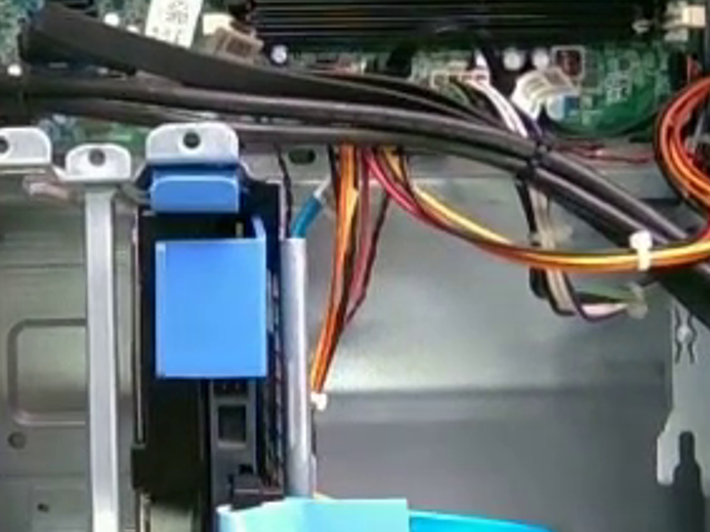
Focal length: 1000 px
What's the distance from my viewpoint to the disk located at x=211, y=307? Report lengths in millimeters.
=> Roughly 185 mm from the viewpoint.
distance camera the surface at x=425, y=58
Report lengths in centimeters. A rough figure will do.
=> Approximately 32 cm.
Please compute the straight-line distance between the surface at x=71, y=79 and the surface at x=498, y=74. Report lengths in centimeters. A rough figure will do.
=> Somewhere around 14 cm.
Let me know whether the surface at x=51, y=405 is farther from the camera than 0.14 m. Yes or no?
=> Yes
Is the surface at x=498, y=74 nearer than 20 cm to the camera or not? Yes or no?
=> No
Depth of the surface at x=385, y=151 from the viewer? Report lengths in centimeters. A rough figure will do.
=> It's about 27 cm away.
